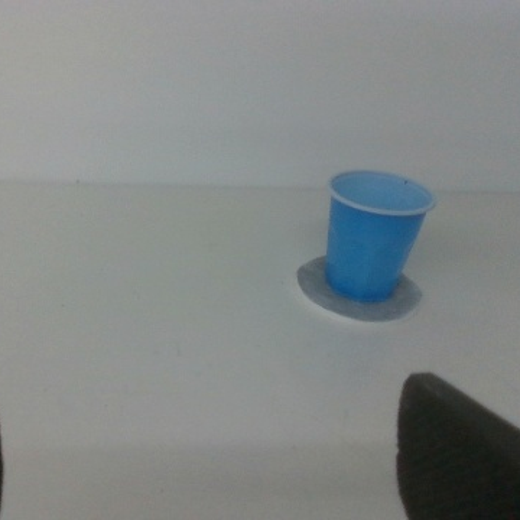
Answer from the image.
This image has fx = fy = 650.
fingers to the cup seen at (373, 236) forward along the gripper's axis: 11.8 inches
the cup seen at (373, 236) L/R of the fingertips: right
